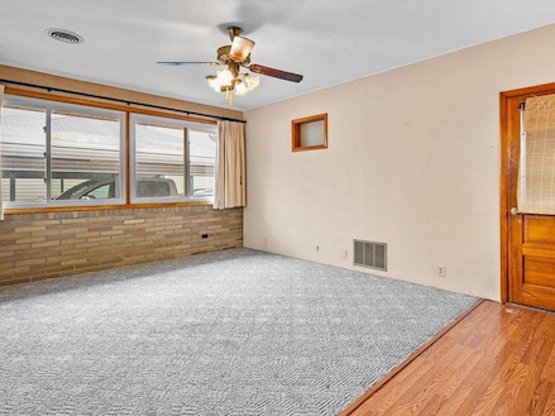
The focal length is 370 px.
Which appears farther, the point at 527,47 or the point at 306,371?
the point at 527,47

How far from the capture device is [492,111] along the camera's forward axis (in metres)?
3.38

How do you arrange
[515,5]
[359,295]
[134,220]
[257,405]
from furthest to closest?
[134,220] > [359,295] > [515,5] > [257,405]

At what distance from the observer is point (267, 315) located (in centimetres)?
324

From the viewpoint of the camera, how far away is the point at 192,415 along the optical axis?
6.19 ft

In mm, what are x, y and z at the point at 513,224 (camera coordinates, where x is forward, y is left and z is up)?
(3321, -2205, -149)

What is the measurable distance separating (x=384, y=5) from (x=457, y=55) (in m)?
1.31

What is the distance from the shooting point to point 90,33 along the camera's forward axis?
11.0 feet

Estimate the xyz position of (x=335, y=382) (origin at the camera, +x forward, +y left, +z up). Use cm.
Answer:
(216, -34, -100)

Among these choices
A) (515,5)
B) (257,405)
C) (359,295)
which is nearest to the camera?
(257,405)

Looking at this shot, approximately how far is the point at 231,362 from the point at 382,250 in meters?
2.60

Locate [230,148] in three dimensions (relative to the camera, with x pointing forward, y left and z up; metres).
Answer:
(6.13, 0.78, 1.01)

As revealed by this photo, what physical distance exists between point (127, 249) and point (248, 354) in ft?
10.9

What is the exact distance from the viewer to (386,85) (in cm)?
425

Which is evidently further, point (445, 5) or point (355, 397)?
point (445, 5)

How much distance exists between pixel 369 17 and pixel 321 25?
16.6 inches

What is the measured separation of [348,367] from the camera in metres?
2.32

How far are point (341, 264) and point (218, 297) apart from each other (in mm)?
1902

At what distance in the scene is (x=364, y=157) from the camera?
14.9ft

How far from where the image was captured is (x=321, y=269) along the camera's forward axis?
15.9ft

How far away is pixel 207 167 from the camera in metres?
6.16

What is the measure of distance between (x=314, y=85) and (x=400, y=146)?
153 centimetres

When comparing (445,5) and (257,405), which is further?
(445,5)
